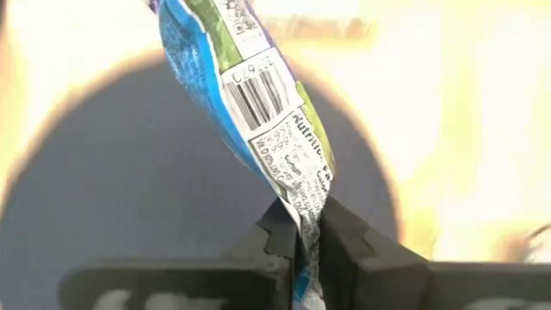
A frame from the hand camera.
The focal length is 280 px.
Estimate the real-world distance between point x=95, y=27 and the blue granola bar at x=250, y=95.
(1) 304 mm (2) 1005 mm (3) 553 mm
1
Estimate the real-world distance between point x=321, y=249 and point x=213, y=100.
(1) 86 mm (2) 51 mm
2
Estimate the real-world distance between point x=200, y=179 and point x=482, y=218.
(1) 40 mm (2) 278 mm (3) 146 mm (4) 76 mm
2
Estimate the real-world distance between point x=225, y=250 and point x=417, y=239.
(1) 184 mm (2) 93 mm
1
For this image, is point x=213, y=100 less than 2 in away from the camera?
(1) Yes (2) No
2
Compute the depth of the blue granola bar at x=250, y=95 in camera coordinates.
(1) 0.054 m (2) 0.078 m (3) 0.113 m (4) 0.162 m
2
